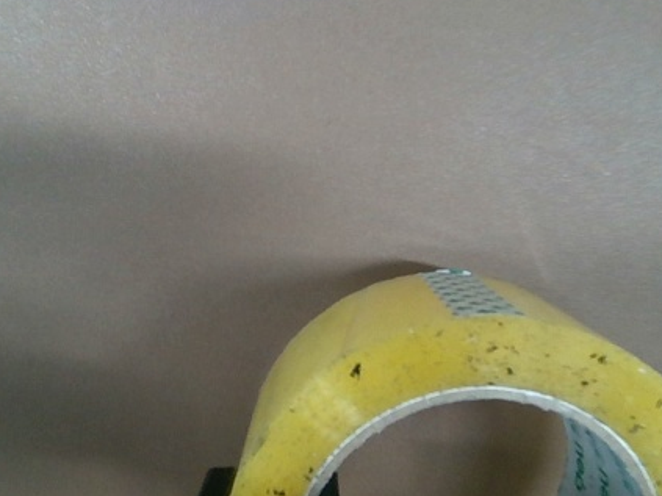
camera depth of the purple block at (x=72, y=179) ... not found
point (x=16, y=279) observed depth ... 19.7 centimetres
lens-to-tape at (x=324, y=418) distance ... 12.0 centimetres
